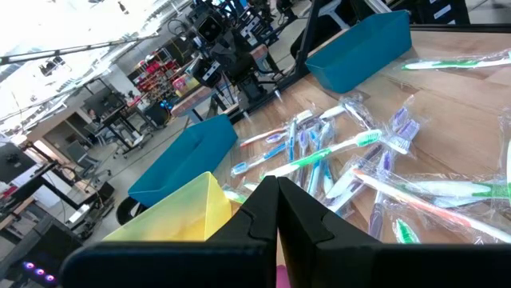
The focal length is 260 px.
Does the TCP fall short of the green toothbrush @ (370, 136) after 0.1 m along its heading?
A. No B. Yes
B

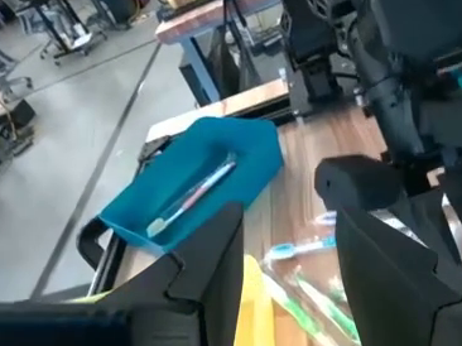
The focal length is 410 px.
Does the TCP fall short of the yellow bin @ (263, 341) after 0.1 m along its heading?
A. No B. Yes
B

